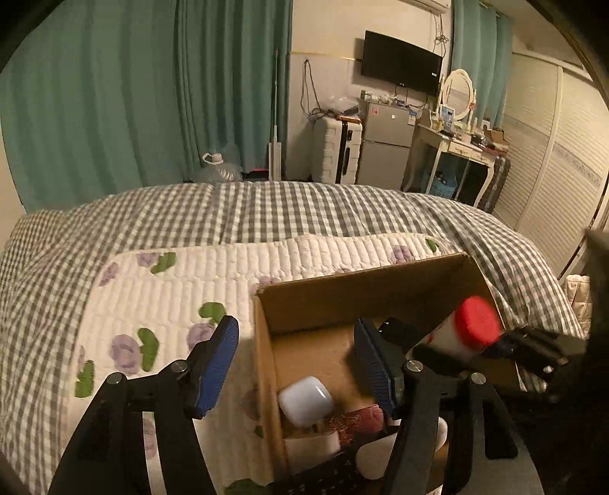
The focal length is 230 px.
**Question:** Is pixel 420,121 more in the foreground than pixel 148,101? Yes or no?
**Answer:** No.

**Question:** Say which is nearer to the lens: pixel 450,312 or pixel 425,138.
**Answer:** In this photo, of pixel 450,312 and pixel 425,138, the one closer to the camera is pixel 450,312.

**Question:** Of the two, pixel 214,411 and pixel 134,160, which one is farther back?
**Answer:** Of the two, pixel 214,411 and pixel 134,160, the farther is pixel 134,160.

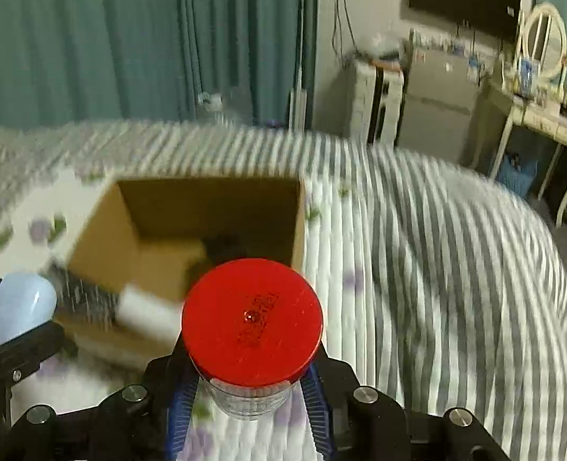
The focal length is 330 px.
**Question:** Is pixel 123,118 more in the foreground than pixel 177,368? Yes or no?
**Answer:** No.

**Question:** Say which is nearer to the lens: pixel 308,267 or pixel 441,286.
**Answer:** In this photo, of pixel 308,267 and pixel 441,286, the one closer to the camera is pixel 441,286.

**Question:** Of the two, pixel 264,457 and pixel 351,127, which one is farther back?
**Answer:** Of the two, pixel 264,457 and pixel 351,127, the farther is pixel 351,127.

